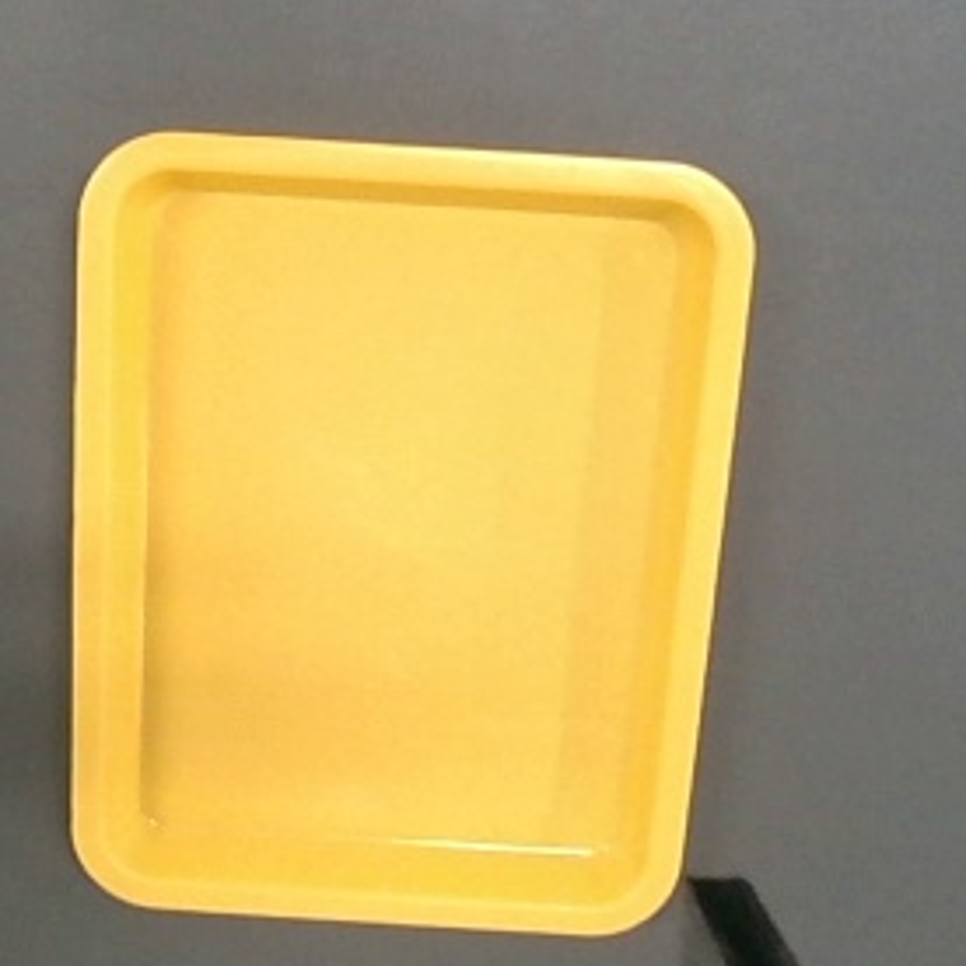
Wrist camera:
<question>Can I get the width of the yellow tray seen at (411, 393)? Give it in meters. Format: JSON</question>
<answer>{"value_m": 0.263}</answer>
